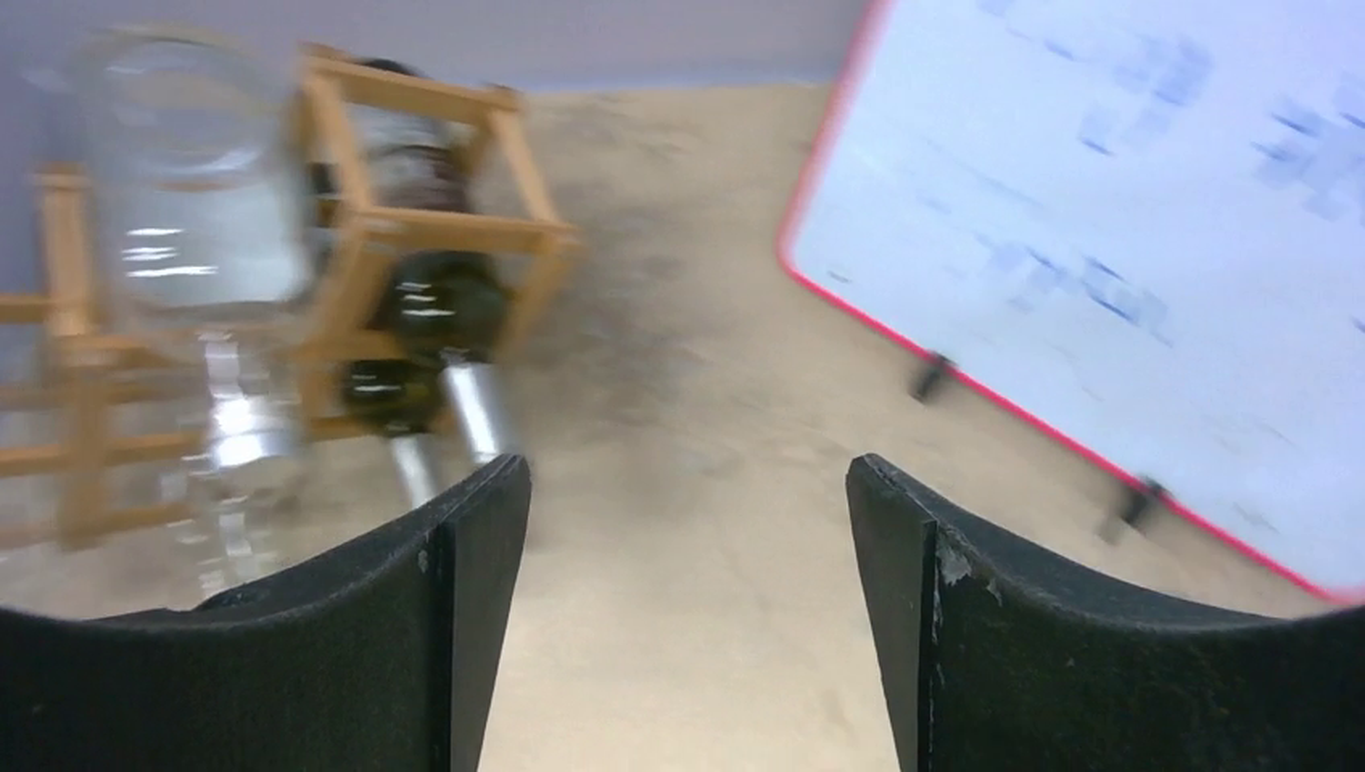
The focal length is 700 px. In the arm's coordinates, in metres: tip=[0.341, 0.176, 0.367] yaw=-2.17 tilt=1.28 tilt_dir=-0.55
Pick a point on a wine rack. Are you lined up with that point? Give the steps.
Wine rack: pixel (92, 354)
Where the gripper would land if it went straight down: (767, 613)
Offset right in the image ≈ -0.301 m
Offset up in the image ≈ 0.097 m
Image right, in the arm's axes = (cos(yaw), sin(yaw)) = (cos(-2.17), sin(-2.17)) = (-0.564, -0.826)
Image up, in the arm's axes = (-sin(yaw), cos(yaw)) = (0.826, -0.564)
Move = offset right * image right + offset up * image up = -0.301 * (-0.564, -0.826) + 0.097 * (0.826, -0.564) = (0.250, 0.194) m
Goal = tip + move = (0.341, 0.176) + (0.250, 0.194) = (0.591, 0.370) m
Length of the move = sqrt(0.250^2 + 0.194^2) = 0.316 m
Lined up (within 0.02 m)? 0.316 >= 0.02, so no
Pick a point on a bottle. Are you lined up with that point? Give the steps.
Bottle: pixel (390, 398)
Where the gripper would land if it went straight down: (767, 613)
Offset right in the image ≈ -0.235 m
Offset up in the image ≈ 0.128 m
Image right, in the arm's axes = (cos(yaw), sin(yaw)) = (cos(-2.17), sin(-2.17)) = (-0.564, -0.826)
Image up, in the arm's axes = (-sin(yaw), cos(yaw)) = (0.826, -0.564)
Move = offset right * image right + offset up * image up = -0.235 * (-0.564, -0.826) + 0.128 * (0.826, -0.564) = (0.238, 0.122) m
Goal = tip + move = (0.341, 0.176) + (0.238, 0.122) = (0.579, 0.298) m
Length of the move = sqrt(0.238^2 + 0.122^2) = 0.267 m
Lined up (within 0.02 m)? 0.267 >= 0.02, so no
